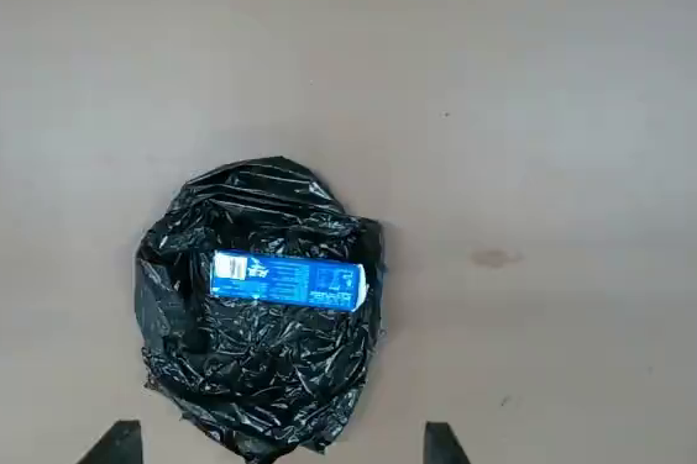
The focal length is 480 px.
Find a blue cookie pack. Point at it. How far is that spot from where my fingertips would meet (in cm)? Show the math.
Where the fingertips would meet: pixel (285, 430), depth ~ 15.6 cm
Blue cookie pack: pixel (288, 280), depth ~ 57.3 cm
Forward = object depth - fingertip depth = 57.3 - 15.6 = 41.7 cm
Right of the fingertips ~ -1.9 cm
Down from the fingertips ~ -4.3 cm
Total distance = sqrt(forward**2 + right**2 + down**2) = sqrt(41.7**2 + (-1.9)**2 + (-4.3)**2) = 42.0 cm
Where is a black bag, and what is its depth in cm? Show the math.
Pixel: (261, 365)
Opposite edges: (156, 220), (364, 387)
Apparent size = sqrt((364 - 156)**2 + (387 - 220)**2) = 267 px
Physical size ~ 33.2 cm
Depth = focal length * physical size / apparent size = 480 * 33.2 / 267 = 59.7 cm
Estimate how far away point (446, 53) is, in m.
0.585
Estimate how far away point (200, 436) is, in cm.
68.3
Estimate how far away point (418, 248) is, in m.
0.629
